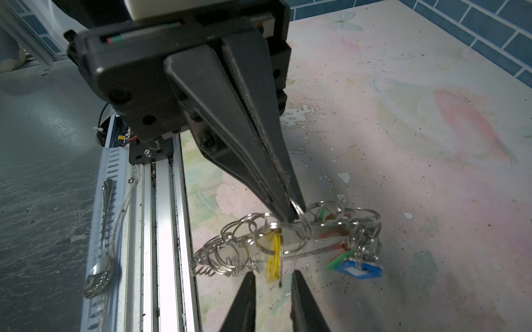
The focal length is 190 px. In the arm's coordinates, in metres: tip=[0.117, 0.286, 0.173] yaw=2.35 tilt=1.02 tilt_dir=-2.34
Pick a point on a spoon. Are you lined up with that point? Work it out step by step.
Spoon: pixel (100, 274)
Spot straight below the gripper: (273, 290)
Gap right in the picture ≈ -0.215 m
Gap up in the picture ≈ 0.017 m
Picture right, in the arm's axes = (cos(yaw), sin(yaw)) = (cos(2.35), sin(2.35)) = (-0.703, 0.711)
Picture up, in the arm's axes = (-sin(yaw), cos(yaw)) = (-0.711, -0.703)
Move = gap right × picture right + gap up × picture up = -0.215 × (-0.703, 0.711) + 0.017 × (-0.711, -0.703) = (0.139, -0.165) m
Goal = tip + move = (0.117, 0.286) + (0.139, -0.165) = (0.256, 0.121) m
Distance to move = √(0.139² + (-0.165)²) = 0.216 m
Lined up (within 0.02 m)? 0.216 ≥ 0.02, so no
